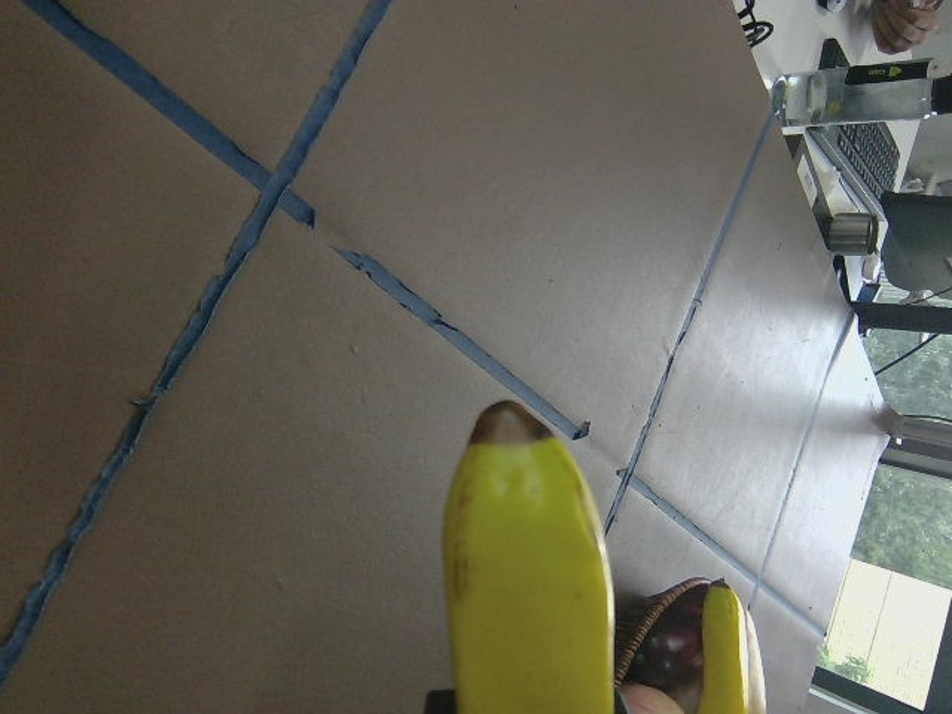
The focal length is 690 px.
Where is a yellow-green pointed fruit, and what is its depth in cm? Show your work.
Position in the image: (530, 609)
Endpoints: (444, 557), (606, 557)
Size in the image = 606 - 444 = 162 px
True size ~ 3.2 cm
Depth = focal length * true size / size in the image = 690 * 3.2 / 162 = 13.6 cm
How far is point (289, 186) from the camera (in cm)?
32.1
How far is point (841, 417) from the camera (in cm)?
101.4
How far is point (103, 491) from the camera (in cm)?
28.2
